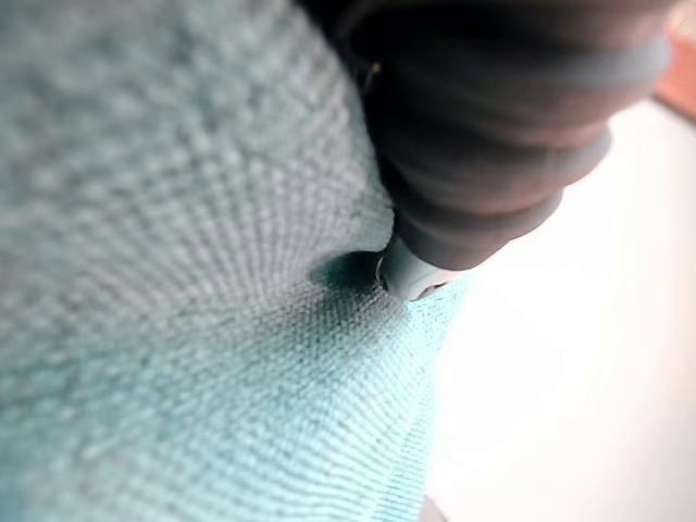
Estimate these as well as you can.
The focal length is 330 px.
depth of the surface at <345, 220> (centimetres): 7.5
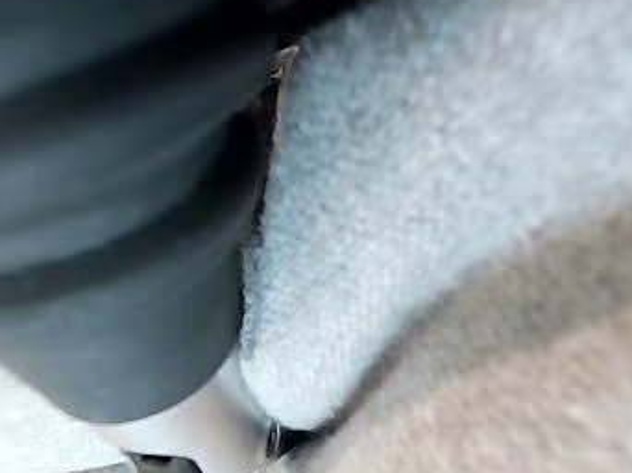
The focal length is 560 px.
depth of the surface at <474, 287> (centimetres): 6.1
